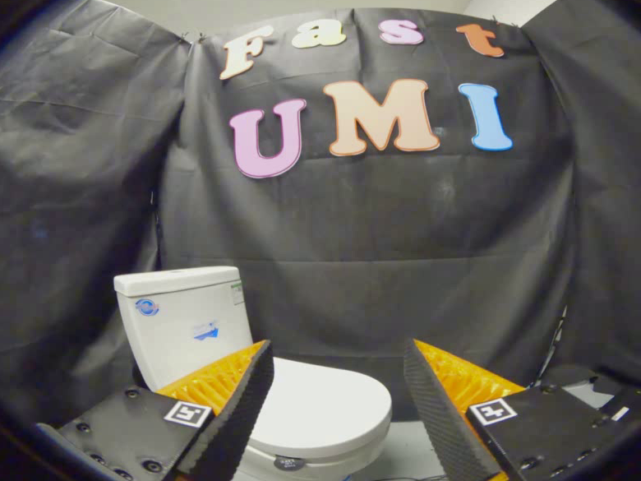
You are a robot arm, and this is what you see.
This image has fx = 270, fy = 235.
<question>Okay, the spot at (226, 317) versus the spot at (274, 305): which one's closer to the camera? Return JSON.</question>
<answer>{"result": "spot at (226, 317)"}</answer>
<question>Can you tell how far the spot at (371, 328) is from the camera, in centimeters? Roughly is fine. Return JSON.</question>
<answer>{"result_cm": 79}</answer>
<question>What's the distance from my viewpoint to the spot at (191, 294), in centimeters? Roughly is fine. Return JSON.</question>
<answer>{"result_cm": 58}</answer>
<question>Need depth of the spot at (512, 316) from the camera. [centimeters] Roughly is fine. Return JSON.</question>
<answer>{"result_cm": 68}</answer>
